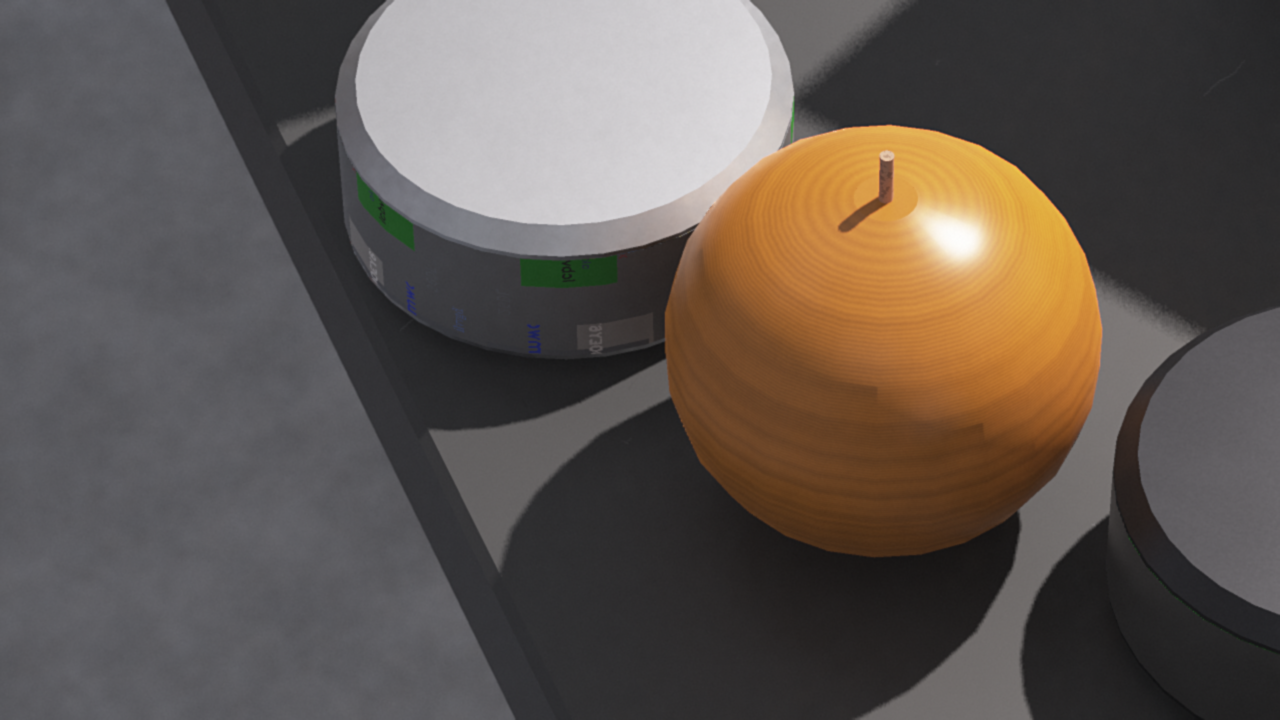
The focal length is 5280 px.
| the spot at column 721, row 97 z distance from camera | 97.2 cm |
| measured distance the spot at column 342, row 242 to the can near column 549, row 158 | 5.5 cm |
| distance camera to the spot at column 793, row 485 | 90.5 cm |
